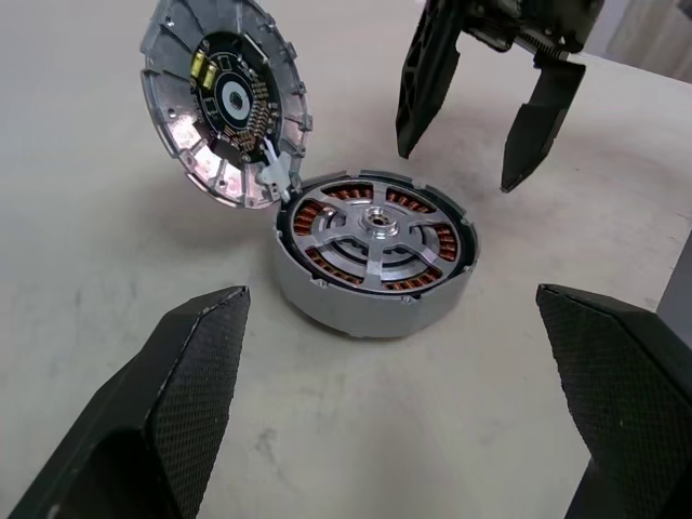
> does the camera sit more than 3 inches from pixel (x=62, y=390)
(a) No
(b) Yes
b
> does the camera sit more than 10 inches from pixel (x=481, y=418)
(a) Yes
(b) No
b
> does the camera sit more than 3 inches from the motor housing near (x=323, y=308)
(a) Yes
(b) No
a
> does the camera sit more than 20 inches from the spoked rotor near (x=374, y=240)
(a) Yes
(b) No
b
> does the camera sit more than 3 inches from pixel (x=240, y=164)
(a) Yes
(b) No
a
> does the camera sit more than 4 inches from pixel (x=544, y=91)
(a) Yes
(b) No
a
